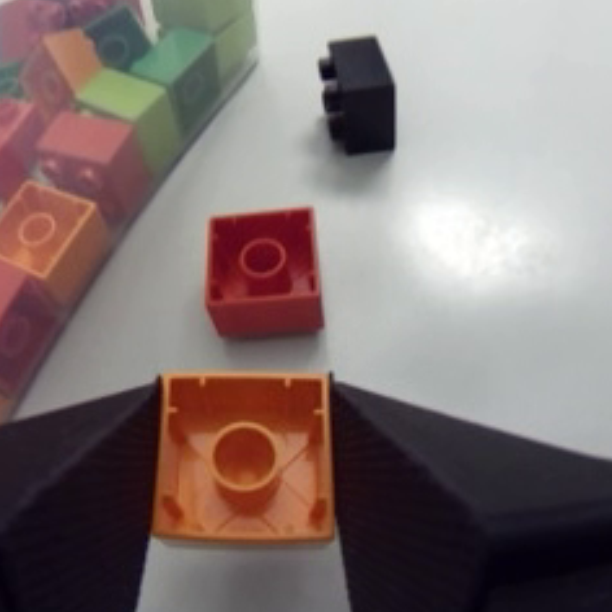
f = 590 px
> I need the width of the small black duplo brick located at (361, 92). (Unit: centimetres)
2.5 centimetres
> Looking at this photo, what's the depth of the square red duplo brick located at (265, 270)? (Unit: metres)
0.174 metres
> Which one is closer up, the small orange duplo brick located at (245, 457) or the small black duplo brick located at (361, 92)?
the small orange duplo brick
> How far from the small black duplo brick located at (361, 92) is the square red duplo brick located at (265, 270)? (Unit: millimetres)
69 millimetres
